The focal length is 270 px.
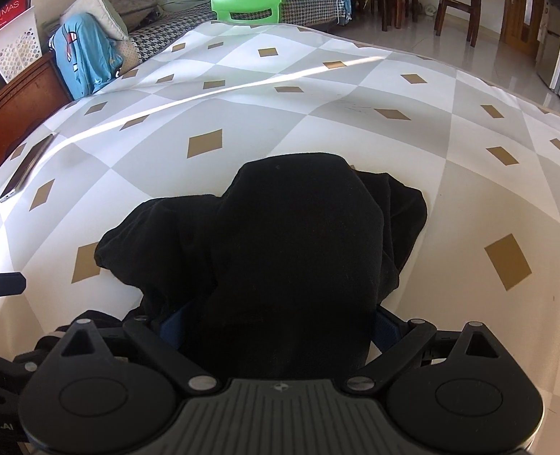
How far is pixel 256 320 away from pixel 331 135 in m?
0.229

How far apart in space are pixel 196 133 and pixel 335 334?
0.976ft

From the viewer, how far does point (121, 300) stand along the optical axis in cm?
19.0

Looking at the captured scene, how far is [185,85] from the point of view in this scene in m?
0.471

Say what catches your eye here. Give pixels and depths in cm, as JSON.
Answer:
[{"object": "black garment", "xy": [296, 250], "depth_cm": 11.5}]

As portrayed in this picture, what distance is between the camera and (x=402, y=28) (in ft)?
5.502

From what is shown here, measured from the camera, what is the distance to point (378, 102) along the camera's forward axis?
363 millimetres

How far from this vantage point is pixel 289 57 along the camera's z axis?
0.535m

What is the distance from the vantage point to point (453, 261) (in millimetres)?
175

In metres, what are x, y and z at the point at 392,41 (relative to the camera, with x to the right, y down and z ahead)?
(0.772, -1.298, 1.407)

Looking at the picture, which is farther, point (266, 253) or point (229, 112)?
point (229, 112)

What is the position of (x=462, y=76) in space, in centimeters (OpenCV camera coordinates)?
(41.1, -35.0, 43.4)

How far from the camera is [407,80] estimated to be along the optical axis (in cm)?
41.4

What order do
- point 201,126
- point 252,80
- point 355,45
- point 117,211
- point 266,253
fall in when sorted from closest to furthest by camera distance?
point 266,253 < point 117,211 < point 201,126 < point 252,80 < point 355,45

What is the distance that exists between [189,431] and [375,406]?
39 mm

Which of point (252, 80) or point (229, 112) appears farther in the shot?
point (252, 80)

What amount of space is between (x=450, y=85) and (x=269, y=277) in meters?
0.547

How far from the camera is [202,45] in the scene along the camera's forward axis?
2.038 feet
